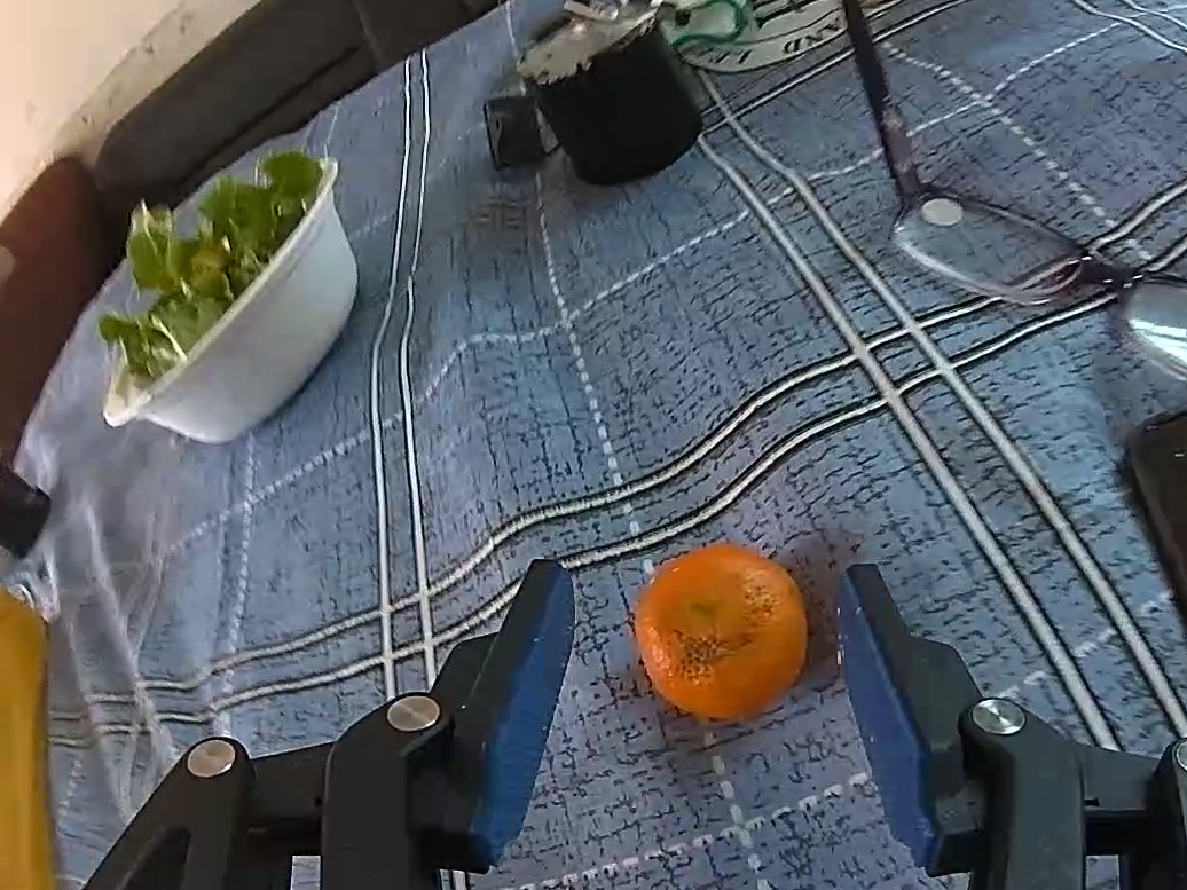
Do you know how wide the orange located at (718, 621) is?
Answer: The orange located at (718, 621): about 3.2 cm.
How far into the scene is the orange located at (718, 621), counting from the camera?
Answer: The orange located at (718, 621) sits about 12.4 cm away.
